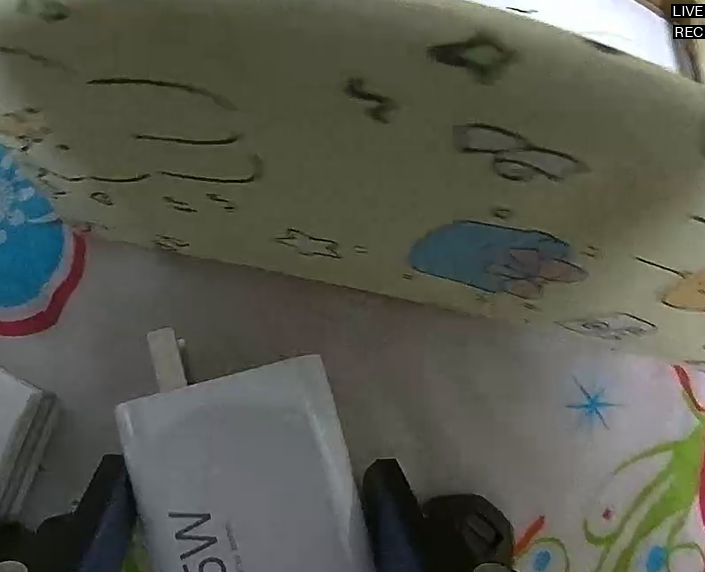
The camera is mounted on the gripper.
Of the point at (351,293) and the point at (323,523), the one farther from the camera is the point at (351,293).
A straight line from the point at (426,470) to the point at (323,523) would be twenty-seven millimetres long.
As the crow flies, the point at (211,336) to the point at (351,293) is thirty-two millimetres.
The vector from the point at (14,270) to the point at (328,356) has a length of seventy-nine millimetres.
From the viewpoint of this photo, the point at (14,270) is one hundred thirteen millimetres away.
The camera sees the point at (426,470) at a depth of one hundred twelve millimetres.
